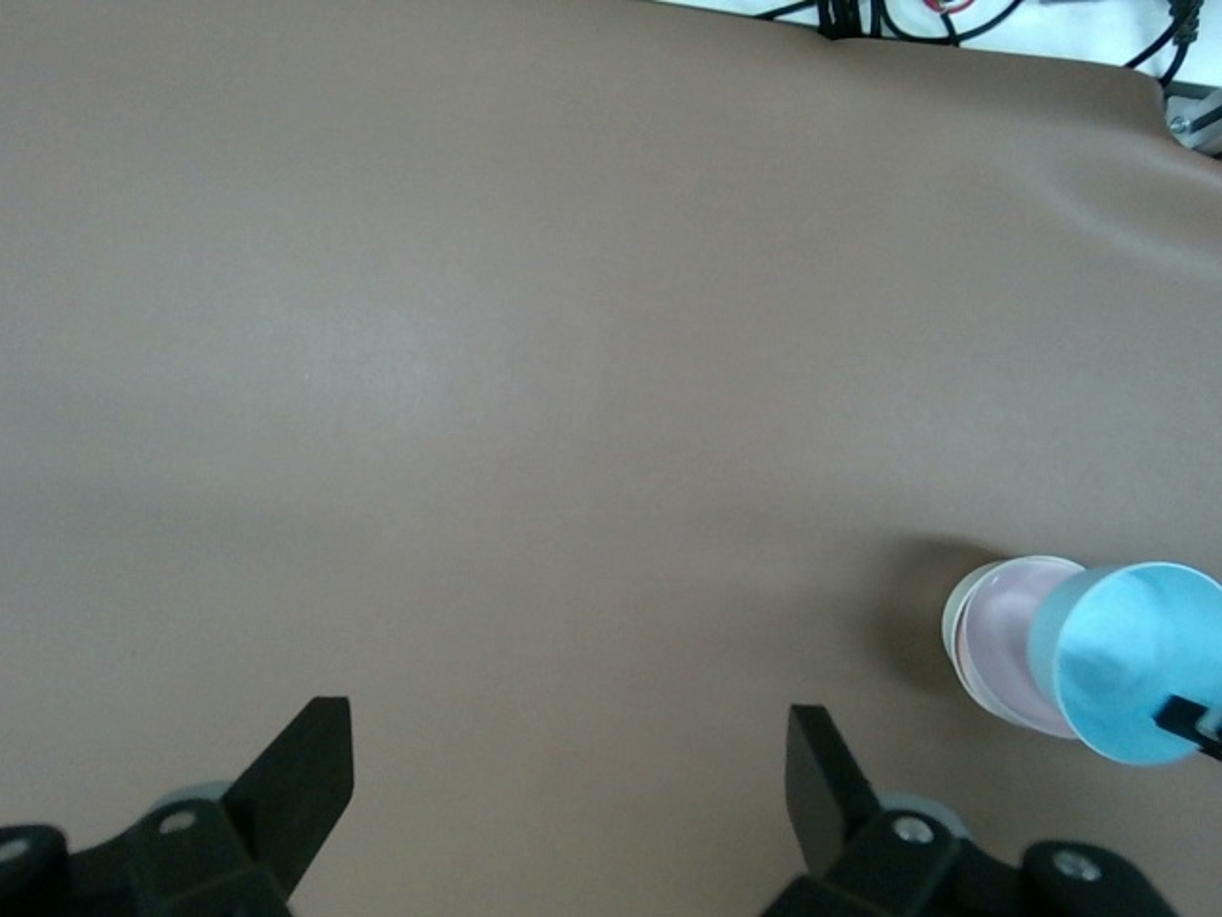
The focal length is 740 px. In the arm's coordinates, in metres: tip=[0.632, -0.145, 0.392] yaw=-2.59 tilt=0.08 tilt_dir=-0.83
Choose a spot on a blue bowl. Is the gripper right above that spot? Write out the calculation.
Blue bowl: pixel (1127, 639)
Going straight down, the gripper lands at: (613, 545)
Gap right in the image ≈ 0.298 m
Gap up in the image ≈ -0.045 m
Image right, in the arm's axes = (cos(yaw), sin(yaw)) = (cos(-2.59), sin(-2.59)) = (-0.852, -0.524)
Image up, in the arm's axes = (-sin(yaw), cos(yaw)) = (0.524, -0.852)
Move = gap right · image right + gap up · image up = 0.298 · (-0.852, -0.524) + (-0.045) · (0.524, -0.852) = (-0.277, -0.118) m
Target = tip + move = (0.632, -0.145) + (-0.277, -0.118) = (0.355, -0.263) m
Distance to move = √((-0.277)² + (-0.118)²) = 0.301 m
Lined up (within 0.02 m)? 0.301 ≥ 0.02, so no
